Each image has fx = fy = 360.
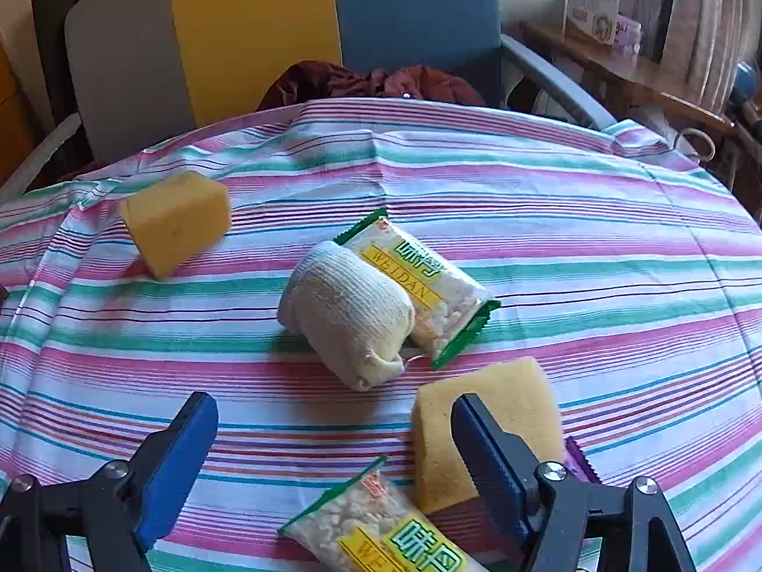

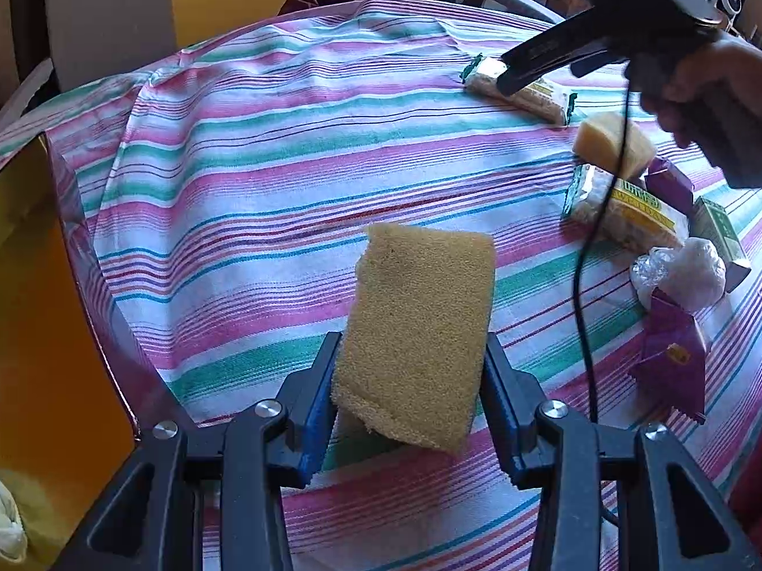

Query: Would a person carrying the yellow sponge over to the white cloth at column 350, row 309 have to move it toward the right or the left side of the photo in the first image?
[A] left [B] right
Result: [B]
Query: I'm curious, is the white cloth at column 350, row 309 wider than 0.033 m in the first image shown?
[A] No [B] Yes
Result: [B]
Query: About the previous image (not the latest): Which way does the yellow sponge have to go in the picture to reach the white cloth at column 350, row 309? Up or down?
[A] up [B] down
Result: [B]
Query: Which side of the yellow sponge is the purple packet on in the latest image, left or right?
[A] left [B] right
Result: [B]
